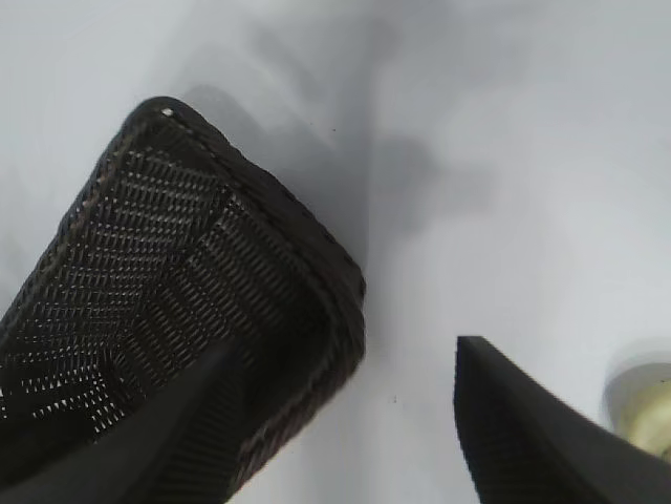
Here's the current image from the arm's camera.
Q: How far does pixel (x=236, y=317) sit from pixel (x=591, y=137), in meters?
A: About 0.264 m apart.
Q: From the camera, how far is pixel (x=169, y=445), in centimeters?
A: I'd estimate 8.6 cm.
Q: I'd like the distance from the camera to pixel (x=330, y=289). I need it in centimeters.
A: 26.6 cm, roughly.
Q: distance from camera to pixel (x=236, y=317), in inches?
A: About 15.6 in from the camera.
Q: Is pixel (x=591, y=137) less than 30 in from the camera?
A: yep
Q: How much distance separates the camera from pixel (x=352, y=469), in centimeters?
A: It's roughly 36.5 cm from the lens.
